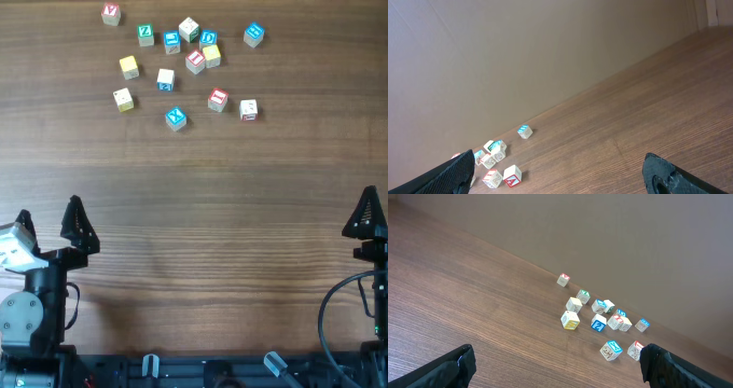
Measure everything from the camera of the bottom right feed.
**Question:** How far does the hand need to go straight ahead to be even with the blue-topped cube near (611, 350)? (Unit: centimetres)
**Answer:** roughly 20.9 cm

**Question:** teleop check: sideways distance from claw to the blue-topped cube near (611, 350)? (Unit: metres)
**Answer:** right by 0.109 m

